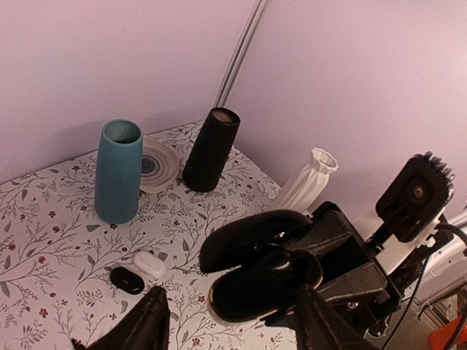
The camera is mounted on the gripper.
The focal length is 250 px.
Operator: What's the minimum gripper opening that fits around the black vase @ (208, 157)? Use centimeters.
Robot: 8.1 centimeters wide.
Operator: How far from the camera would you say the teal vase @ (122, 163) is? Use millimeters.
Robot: 377 millimeters from the camera.
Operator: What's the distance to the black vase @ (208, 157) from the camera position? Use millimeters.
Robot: Maybe 569 millimeters.
